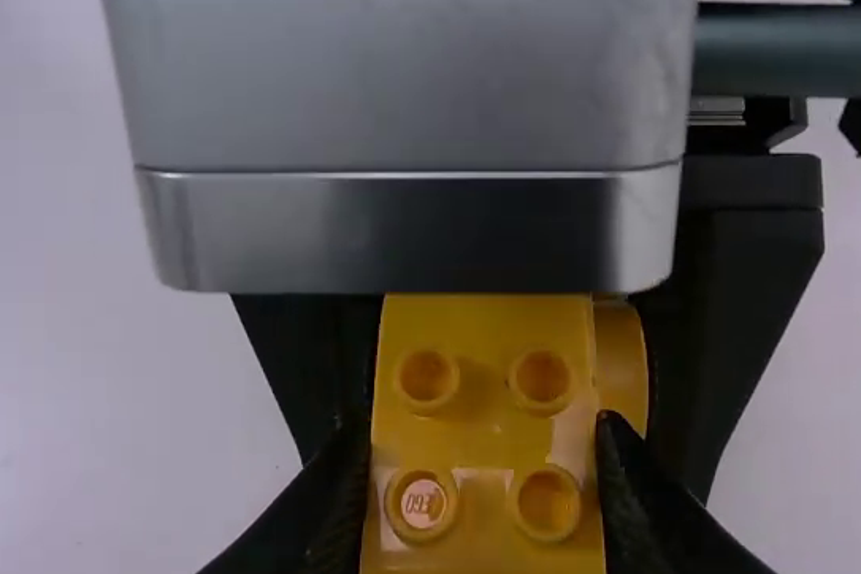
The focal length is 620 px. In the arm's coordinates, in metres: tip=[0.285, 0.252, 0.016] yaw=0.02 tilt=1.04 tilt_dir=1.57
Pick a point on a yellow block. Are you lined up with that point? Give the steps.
Yellow block: at (484, 438)
Spot straight below the gripper: (482, 450)
Gap right in the image ≈ 0.000 m
Gap up in the image ≈ -0.001 m
Image right, in the arm's axes = (cos(yaw), sin(yaw)) = (cos(0.02), sin(0.02)) = (1.000, 0.020)
Image up, in the arm's axes = (-sin(yaw), cos(yaw)) = (-0.020, 1.000)
Move = gap right · image right + gap up · image up = 0.000 · (1.000, 0.020) + (-0.001) · (-0.020, 1.000) = (0.000, -0.001) m
Goal = tip + move = (0.285, 0.252) + (0.000, -0.001) = (0.285, 0.251) m
Distance to move = √(0.000² + (-0.001)²) = 0.001 m
Lined up (within 0.02 m)? 0.001 < 0.02, so yes
